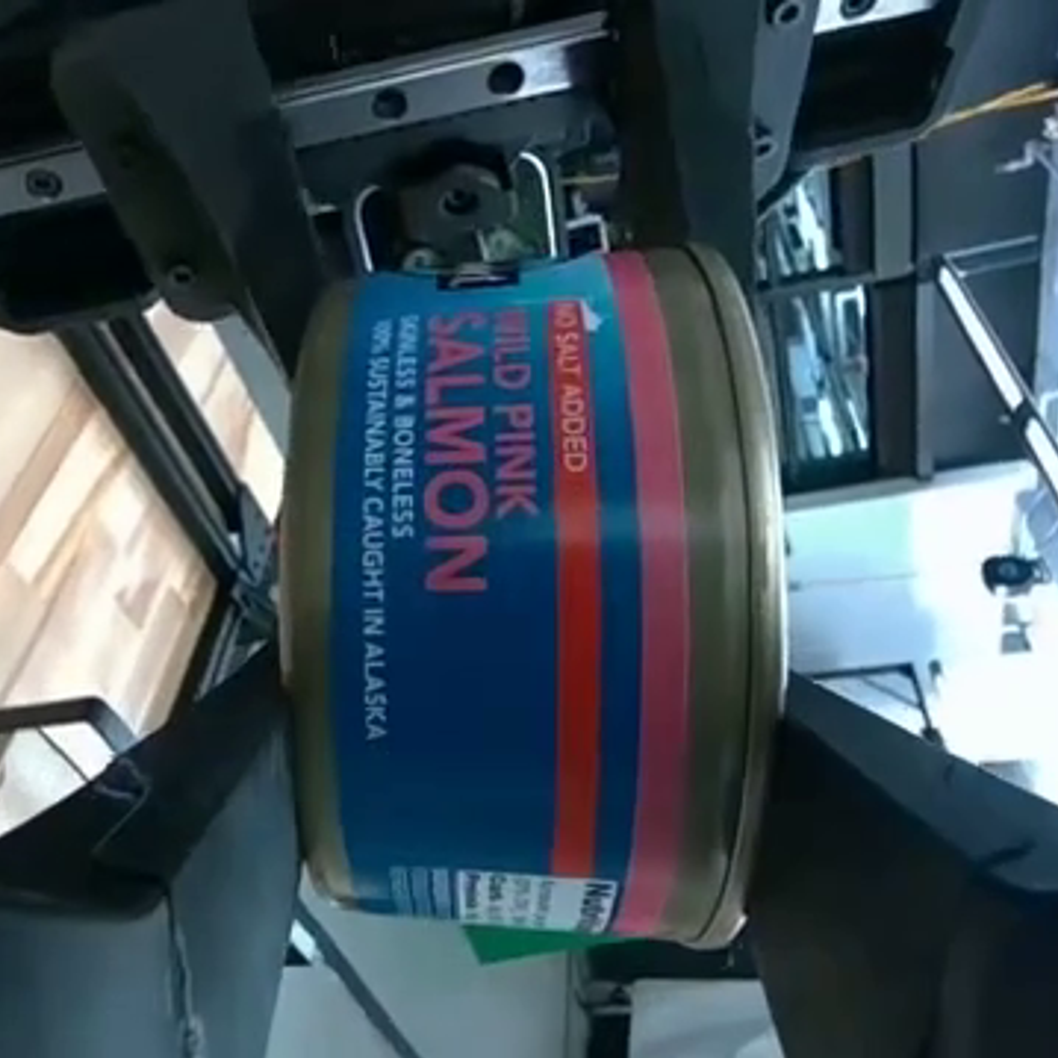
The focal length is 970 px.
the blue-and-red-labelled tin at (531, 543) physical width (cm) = 4.5
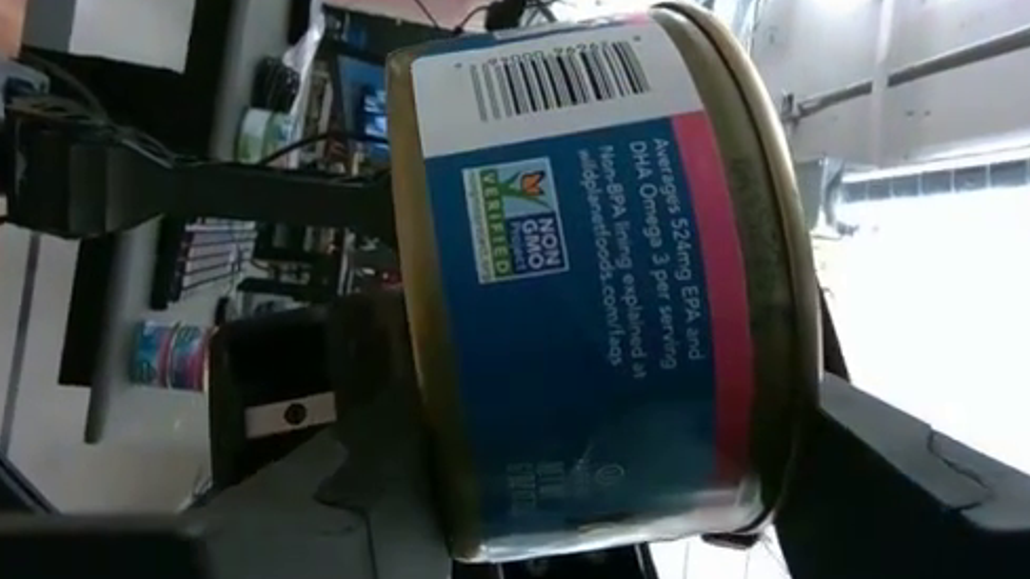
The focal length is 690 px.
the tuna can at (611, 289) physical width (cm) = 4.8
